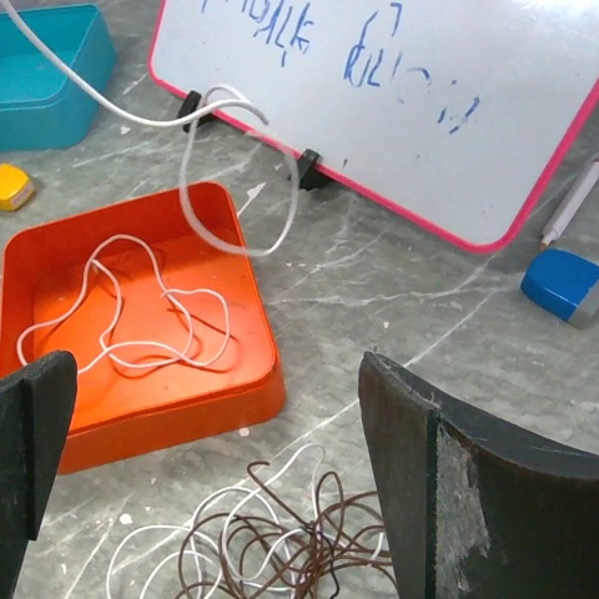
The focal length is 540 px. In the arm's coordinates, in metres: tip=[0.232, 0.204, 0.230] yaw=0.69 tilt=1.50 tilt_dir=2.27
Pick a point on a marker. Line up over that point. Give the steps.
Marker: pixel (589, 177)
Spot straight below the gripper: (278, 538)
Offset right in the image ~ 0.267 m
Offset up in the image ~ 0.265 m
Image right, in the arm's axes = (cos(yaw), sin(yaw)) = (cos(0.69), sin(0.69)) = (0.771, 0.637)
Image up, in the arm's axes = (-sin(yaw), cos(yaw)) = (-0.637, 0.771)
Move = offset right * image right + offset up * image up = 0.267 * (0.771, 0.637) + 0.265 * (-0.637, 0.771) = (0.037, 0.374) m
New position = tip + move = (0.232, 0.204) + (0.037, 0.374) = (0.269, 0.578) m
Length of the move = sqrt(0.037**2 + 0.374**2) = 0.376 m
Lined up to begin with (within 0.02 m)? 0.376 >= 0.02, so no
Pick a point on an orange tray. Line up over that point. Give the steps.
Orange tray: pixel (147, 411)
Spot straight below the gripper: (278, 538)
Offset right in the image ~ -0.072 m
Offset up in the image ~ 0.063 m
Image right, in the arm's axes = (cos(yaw), sin(yaw)) = (cos(0.69), sin(0.69)) = (0.771, 0.637)
Image up, in the arm's axes = (-sin(yaw), cos(yaw)) = (-0.637, 0.771)
Move = offset right * image right + offset up * image up = -0.072 * (0.771, 0.637) + 0.063 * (-0.637, 0.771) = (-0.096, 0.003) m
New position = tip + move = (0.232, 0.204) + (-0.096, 0.003) = (0.136, 0.207) m
Length of the move = sqrt((-0.096)**2 + 0.003**2) = 0.096 m
Lined up to begin with (within 0.02 m)? 0.096 >= 0.02, so no
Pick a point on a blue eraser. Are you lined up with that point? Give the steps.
Blue eraser: pixel (567, 283)
Spot straight below the gripper: (278, 538)
Offset right in the image ~ 0.210 m
Offset up in the image ~ 0.155 m
Image right, in the arm's axes = (cos(yaw), sin(yaw)) = (cos(0.69), sin(0.69)) = (0.771, 0.637)
Image up, in the arm's axes = (-sin(yaw), cos(yaw)) = (-0.637, 0.771)
Move = offset right * image right + offset up * image up = 0.210 * (0.771, 0.637) + 0.155 * (-0.637, 0.771) = (0.063, 0.253) m
New position = tip + move = (0.232, 0.204) + (0.063, 0.253) = (0.295, 0.457) m
Length of the move = sqrt(0.063**2 + 0.253**2) = 0.261 m
Lined up (within 0.02 m)? 0.261 >= 0.02, so no
